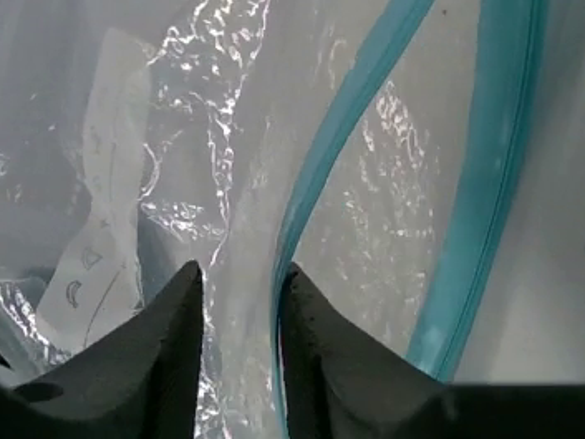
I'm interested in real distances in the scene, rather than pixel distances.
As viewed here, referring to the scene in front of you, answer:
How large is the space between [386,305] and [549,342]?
57mm

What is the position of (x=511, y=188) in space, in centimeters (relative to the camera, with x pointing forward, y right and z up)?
(15.2, 5.0, 0.7)

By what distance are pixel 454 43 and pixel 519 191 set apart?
0.038 meters

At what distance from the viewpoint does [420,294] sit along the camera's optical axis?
188 millimetres

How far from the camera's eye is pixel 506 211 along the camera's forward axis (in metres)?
0.155

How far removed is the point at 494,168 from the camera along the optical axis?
0.156m

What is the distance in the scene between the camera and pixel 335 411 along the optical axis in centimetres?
6.7

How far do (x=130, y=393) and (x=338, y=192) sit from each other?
0.141 meters

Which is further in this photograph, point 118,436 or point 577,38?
point 577,38

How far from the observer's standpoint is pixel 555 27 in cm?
13.0

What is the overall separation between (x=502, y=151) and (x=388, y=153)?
4.2cm

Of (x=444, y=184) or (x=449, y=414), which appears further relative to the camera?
(x=444, y=184)

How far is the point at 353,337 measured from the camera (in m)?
0.101

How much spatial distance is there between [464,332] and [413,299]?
1.8 cm

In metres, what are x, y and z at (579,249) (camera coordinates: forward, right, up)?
(0.136, 0.058, -0.006)

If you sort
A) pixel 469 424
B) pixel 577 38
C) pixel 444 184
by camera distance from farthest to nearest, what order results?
pixel 444 184
pixel 577 38
pixel 469 424

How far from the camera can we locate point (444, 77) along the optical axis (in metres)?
0.161

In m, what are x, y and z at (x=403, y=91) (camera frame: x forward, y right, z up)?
(0.176, 0.030, 0.034)

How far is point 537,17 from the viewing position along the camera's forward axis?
0.133m

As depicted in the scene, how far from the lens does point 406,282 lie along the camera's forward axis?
0.191 metres

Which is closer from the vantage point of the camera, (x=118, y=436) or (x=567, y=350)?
(x=118, y=436)

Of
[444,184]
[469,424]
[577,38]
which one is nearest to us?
[469,424]
